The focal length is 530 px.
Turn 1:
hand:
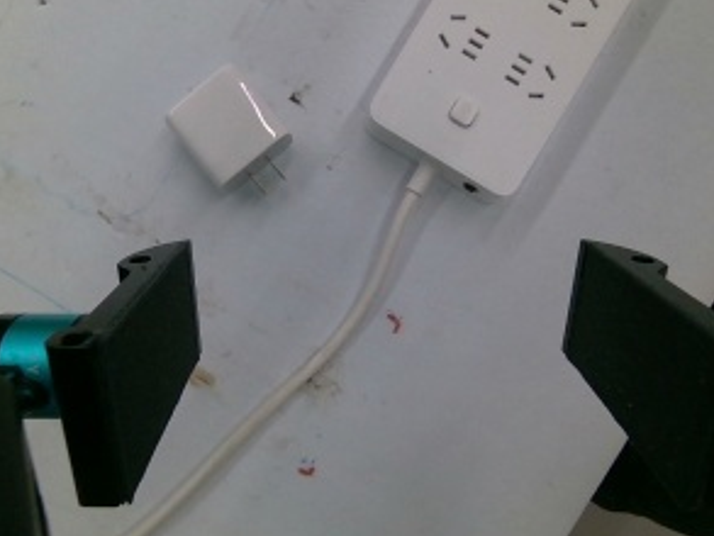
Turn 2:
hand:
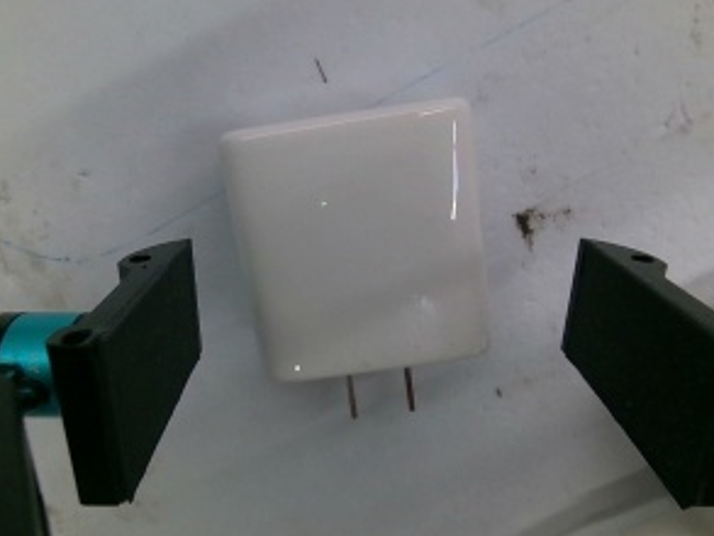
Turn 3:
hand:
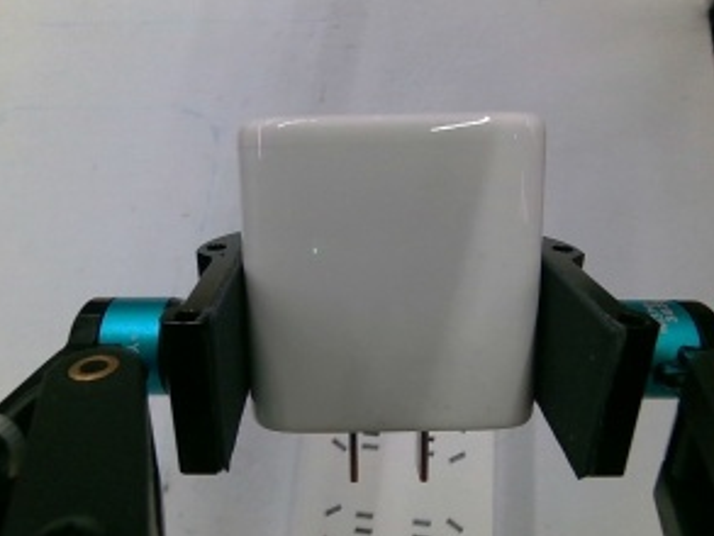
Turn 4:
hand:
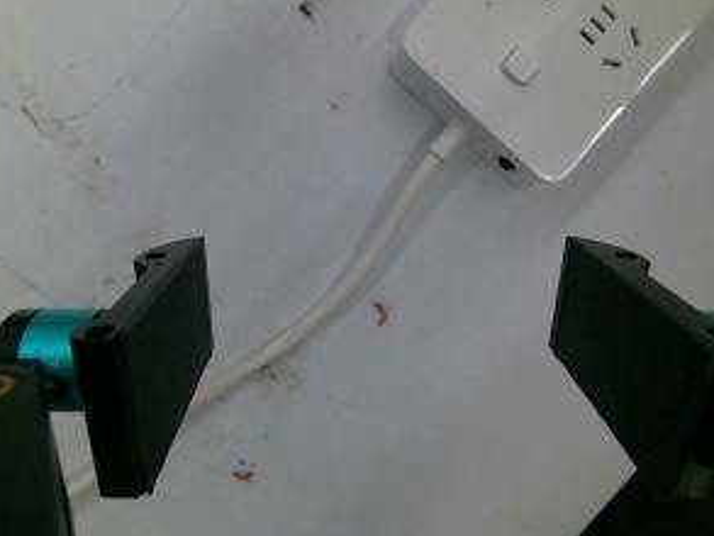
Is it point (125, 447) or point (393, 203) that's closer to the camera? point (125, 447)
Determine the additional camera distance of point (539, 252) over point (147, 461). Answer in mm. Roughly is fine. 170 mm
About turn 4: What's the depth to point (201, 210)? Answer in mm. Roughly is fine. 228 mm
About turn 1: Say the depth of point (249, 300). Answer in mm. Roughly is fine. 295 mm
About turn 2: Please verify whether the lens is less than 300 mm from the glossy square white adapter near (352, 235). yes
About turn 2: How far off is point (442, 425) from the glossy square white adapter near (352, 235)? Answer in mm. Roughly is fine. 60 mm
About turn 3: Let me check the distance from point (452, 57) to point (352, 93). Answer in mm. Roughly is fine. 71 mm
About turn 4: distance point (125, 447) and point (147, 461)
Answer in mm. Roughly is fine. 5 mm
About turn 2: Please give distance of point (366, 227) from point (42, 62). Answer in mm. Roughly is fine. 80 mm
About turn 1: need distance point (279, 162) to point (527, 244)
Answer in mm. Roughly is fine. 147 mm
